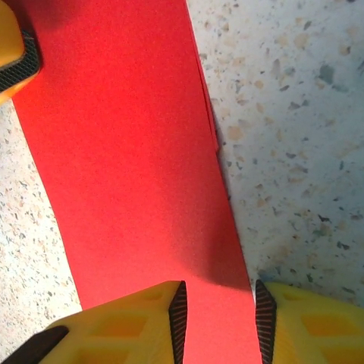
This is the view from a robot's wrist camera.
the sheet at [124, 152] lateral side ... left
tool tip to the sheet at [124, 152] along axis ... 32 mm
